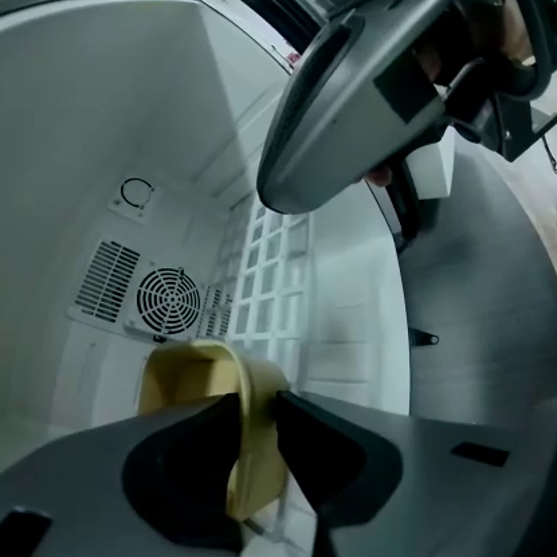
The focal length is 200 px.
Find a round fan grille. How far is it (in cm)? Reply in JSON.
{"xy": [167, 302], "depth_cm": 23.1}
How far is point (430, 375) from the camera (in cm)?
23.7
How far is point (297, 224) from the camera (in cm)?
17.9
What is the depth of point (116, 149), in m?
0.185
